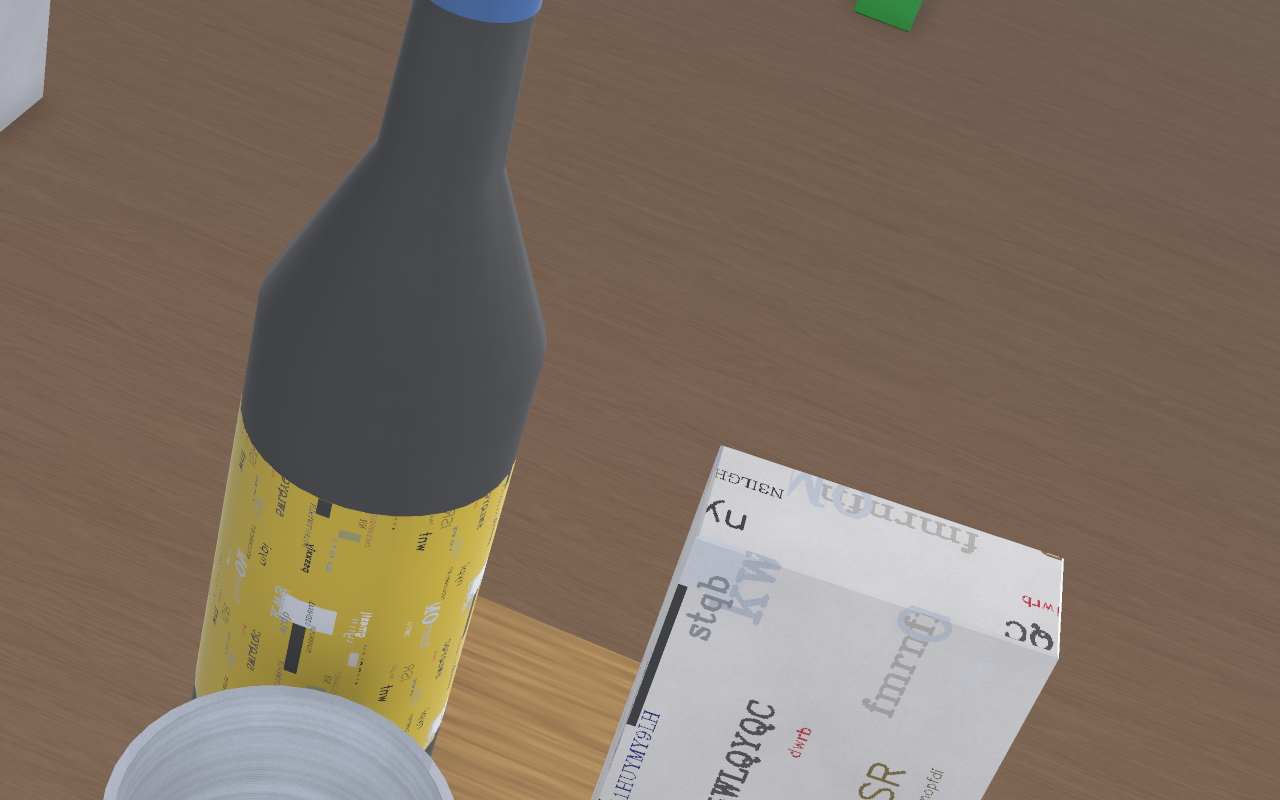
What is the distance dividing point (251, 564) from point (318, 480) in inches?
1.78

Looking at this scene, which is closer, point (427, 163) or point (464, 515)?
point (427, 163)

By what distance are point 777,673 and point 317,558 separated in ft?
0.41

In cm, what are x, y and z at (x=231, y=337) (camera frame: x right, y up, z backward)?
(-41.8, 6.4, -208.3)

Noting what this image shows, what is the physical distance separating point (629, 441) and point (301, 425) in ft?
5.26

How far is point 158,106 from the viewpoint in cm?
236.5

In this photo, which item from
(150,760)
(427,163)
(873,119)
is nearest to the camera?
(427,163)

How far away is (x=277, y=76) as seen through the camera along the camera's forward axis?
2477 mm

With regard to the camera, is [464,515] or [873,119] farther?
[873,119]

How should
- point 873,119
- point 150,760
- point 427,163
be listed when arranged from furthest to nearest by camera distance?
point 873,119 > point 150,760 > point 427,163

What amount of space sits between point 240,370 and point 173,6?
0.70 metres

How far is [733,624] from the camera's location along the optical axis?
51.2cm

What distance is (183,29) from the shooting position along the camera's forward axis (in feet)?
8.22

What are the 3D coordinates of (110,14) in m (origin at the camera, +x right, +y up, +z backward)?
(-0.647, 0.471, -2.490)

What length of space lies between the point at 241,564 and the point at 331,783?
0.213 ft

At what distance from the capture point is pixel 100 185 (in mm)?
2223

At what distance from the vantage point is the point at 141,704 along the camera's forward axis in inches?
66.76

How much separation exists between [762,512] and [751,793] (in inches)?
3.37

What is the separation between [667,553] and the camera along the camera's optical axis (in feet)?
6.56

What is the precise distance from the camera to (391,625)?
0.55 metres

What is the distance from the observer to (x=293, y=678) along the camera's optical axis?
56.6 centimetres

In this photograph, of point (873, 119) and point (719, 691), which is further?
point (873, 119)

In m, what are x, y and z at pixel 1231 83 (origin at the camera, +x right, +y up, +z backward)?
(0.910, 0.487, -3.131)
